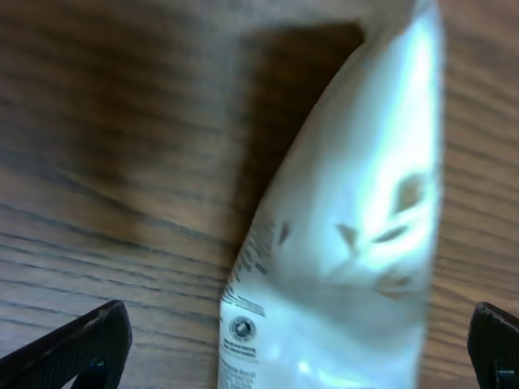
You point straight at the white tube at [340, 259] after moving 0.012 metres to the right and 0.014 metres up.
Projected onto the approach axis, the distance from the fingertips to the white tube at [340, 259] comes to 0.009 metres.
